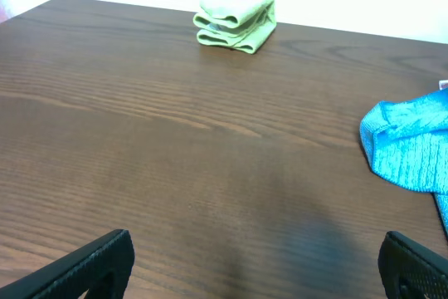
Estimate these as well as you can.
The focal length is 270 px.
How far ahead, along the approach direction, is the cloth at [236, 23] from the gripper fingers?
Still 40.2 centimetres.
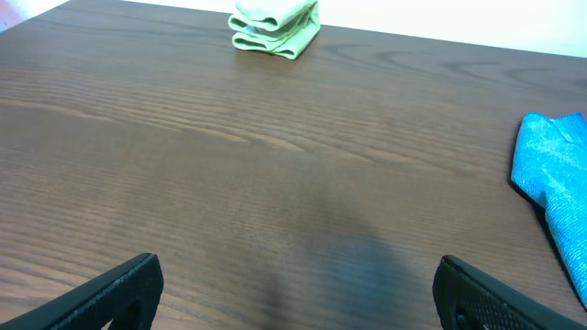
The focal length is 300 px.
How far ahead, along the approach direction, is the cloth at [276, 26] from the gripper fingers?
Still 40.1 centimetres.
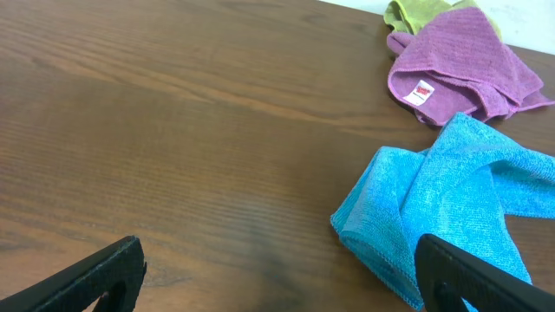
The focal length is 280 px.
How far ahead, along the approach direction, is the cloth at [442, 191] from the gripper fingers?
Still 11.4 centimetres.
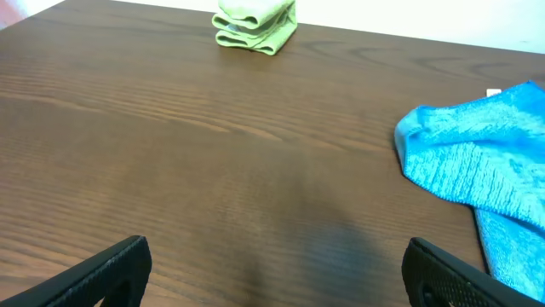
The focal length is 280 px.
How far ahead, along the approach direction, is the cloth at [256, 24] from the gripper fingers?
Still 40.4 centimetres.
